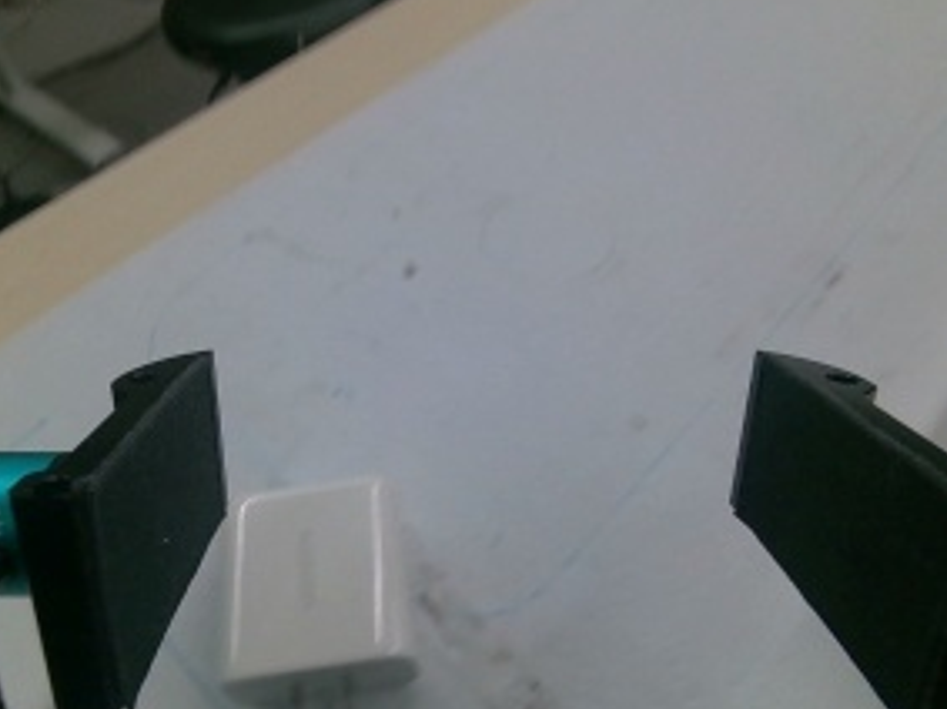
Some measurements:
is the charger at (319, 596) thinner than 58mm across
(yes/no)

yes

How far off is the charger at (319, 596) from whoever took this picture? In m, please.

0.171

